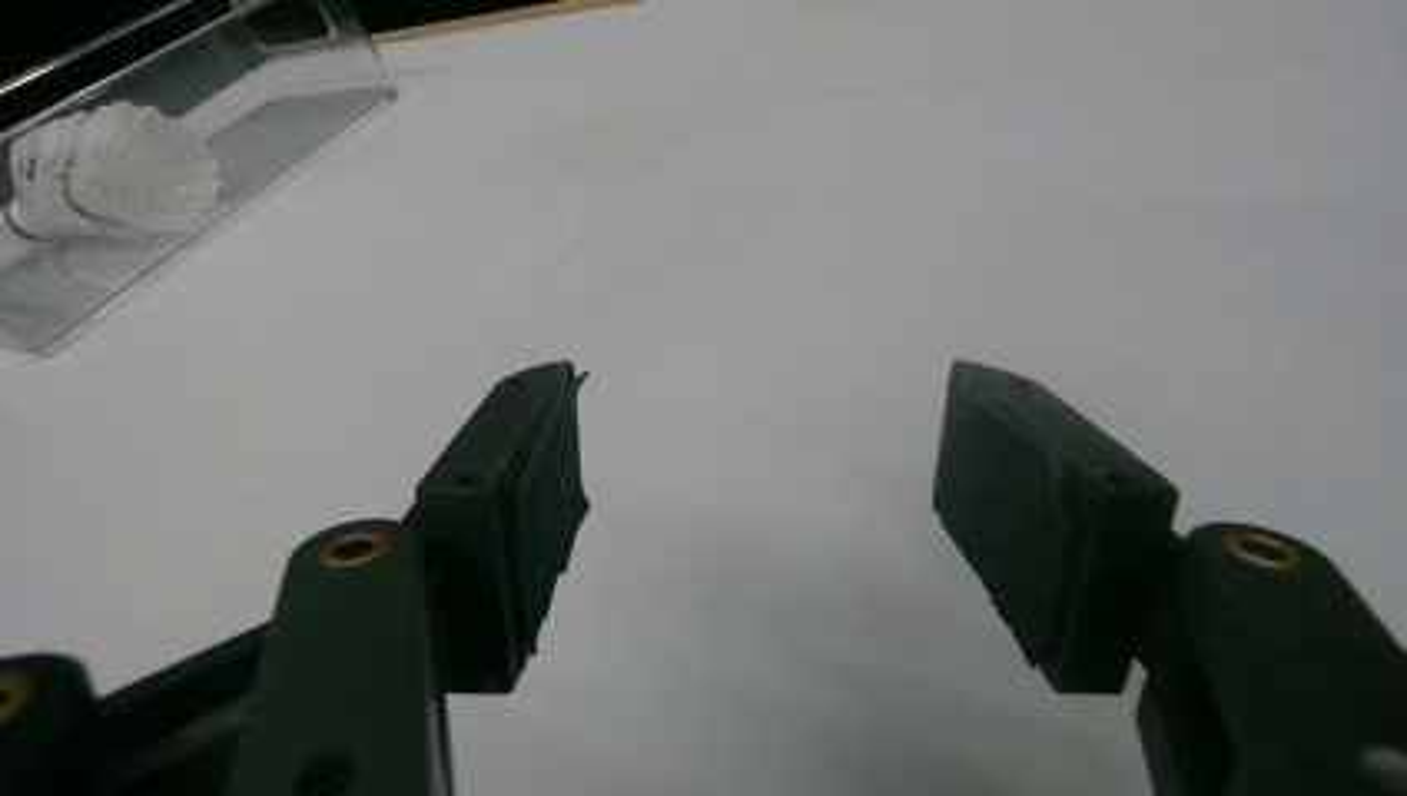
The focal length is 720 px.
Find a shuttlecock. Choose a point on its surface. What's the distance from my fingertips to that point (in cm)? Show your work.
Where the fingertips would meet: at (758, 453), depth ~ 11.2 cm
Shuttlecock: at (114, 170), depth ~ 36.3 cm
Forward = object depth - fingertip depth = 36.3 - 11.2 = 25.1 cm
Right of the fingertips ~ -30.7 cm
Down from the fingertips ~ -12.5 cm
Total distance = sqrt(forward**2 + right**2 + down**2) = sqrt(25.1**2 + (-30.7)**2 + (-12.5)**2) = 41.6 cm
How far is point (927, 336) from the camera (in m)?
0.18
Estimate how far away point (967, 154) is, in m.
0.23
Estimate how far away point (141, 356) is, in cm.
29.4
